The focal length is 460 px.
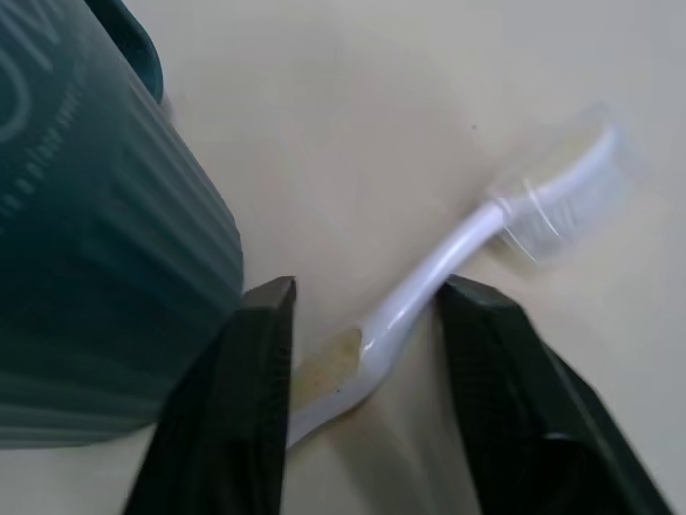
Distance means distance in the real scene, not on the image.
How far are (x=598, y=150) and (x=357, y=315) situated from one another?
7.0 cm

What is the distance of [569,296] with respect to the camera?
4.04 inches

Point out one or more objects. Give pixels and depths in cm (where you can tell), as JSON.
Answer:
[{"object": "mug wall", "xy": [83, 229]}, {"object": "handle", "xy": [445, 266], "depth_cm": 9.4}]

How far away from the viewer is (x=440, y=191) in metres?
0.117

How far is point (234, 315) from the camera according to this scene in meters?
0.070

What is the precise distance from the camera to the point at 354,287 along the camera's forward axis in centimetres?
11.0

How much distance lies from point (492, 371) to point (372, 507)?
0.040 metres

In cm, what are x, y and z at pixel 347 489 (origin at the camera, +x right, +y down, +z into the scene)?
(0.1, 4.6, 9.1)

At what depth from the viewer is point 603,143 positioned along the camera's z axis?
0.110m

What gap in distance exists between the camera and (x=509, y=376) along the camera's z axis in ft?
0.211

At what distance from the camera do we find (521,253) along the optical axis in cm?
10.7

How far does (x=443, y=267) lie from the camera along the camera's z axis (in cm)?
9.4

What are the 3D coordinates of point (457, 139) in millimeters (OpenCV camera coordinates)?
(31, -32, 125)

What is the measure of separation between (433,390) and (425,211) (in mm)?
44

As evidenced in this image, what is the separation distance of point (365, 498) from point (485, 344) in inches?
1.66
